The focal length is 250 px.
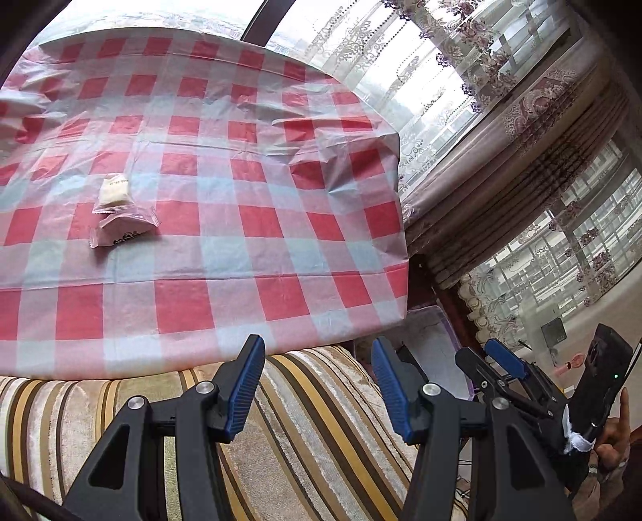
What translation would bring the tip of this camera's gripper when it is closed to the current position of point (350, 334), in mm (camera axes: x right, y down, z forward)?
(44, 37, 176)

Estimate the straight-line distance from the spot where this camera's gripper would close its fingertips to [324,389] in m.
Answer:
0.081

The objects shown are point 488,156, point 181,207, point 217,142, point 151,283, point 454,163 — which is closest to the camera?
point 151,283

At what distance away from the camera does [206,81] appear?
34.6 cm

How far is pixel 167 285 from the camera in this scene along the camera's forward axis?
21.2 centimetres

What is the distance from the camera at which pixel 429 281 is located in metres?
1.852

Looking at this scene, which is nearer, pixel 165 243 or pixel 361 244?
pixel 165 243

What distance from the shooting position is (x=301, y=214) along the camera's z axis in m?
0.373

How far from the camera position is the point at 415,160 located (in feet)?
3.352

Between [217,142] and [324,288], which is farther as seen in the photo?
[217,142]

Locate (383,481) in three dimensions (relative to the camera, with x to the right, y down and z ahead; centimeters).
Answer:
(4.8, 14.6, 12.7)

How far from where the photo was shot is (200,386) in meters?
0.073

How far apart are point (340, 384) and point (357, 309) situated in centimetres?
14.4

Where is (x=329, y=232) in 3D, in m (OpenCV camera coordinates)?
(0.020, -0.071, 0.386)

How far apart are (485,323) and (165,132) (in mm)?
2040

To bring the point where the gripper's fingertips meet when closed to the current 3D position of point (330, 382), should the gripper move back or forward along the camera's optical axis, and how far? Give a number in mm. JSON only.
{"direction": "forward", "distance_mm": 67}

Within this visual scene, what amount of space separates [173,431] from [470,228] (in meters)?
1.794

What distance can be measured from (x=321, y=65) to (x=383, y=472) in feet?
2.857

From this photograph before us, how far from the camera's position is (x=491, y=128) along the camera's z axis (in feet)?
2.451

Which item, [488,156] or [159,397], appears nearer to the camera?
[159,397]

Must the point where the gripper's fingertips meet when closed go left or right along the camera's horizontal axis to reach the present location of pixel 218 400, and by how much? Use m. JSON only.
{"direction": "left", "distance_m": 0.032}

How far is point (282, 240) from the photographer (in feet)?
1.063

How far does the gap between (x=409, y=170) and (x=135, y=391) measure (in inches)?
52.25

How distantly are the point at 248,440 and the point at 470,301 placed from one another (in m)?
1.948

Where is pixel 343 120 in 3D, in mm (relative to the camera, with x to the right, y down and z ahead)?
(53, -305, 410)

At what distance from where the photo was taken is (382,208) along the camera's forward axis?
0.404m

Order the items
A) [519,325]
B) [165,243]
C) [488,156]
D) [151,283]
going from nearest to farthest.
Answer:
[151,283] → [165,243] → [488,156] → [519,325]
